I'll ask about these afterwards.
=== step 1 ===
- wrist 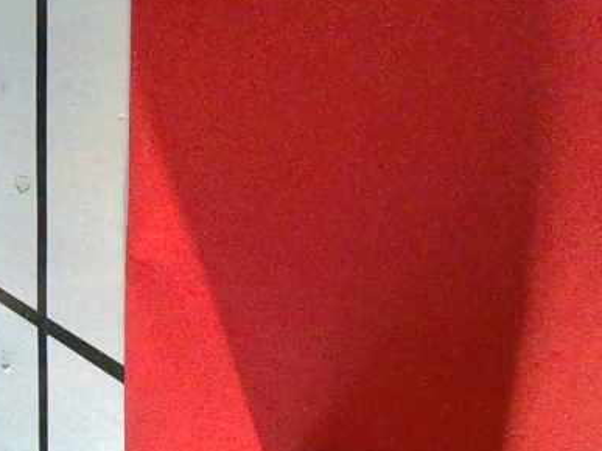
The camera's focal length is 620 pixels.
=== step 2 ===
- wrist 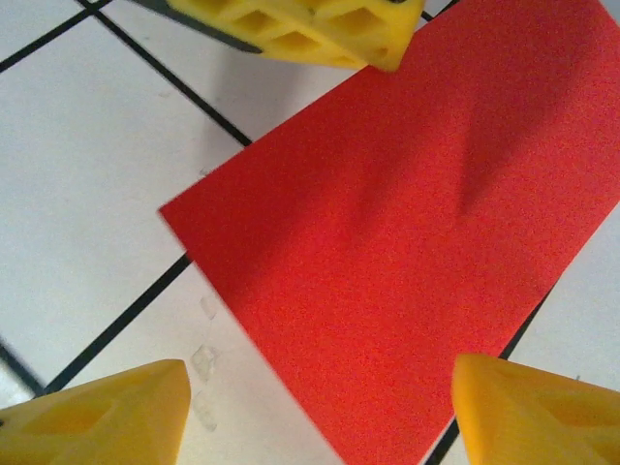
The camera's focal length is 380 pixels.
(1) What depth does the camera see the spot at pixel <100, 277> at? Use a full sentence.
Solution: From the lens, the spot at pixel <100, 277> is about 12.1 cm away.
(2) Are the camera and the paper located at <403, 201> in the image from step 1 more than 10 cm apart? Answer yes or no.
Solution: No
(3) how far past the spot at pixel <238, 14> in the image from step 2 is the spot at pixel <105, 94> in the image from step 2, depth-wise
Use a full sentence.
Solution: The difference in camera distance, the spot at pixel <105, 94> in the image from step 2 minus the spot at pixel <238, 14> in the image from step 2, is 5.9 cm.
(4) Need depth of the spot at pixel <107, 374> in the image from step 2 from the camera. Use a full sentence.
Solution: The spot at pixel <107, 374> in the image from step 2 has a depth from the camera of 11.4 cm.
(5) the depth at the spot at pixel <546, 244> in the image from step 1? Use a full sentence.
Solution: Measured from the camera, the spot at pixel <546, 244> in the image from step 1 is 6.6 cm away.
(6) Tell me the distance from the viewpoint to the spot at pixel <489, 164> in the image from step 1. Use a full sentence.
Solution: By my estimate, the spot at pixel <489, 164> in the image from step 1 is 6.9 cm from the camera.
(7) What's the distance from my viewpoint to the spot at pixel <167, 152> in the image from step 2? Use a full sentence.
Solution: The estimated depth of the spot at pixel <167, 152> in the image from step 2 from the camera is 13.6 cm.
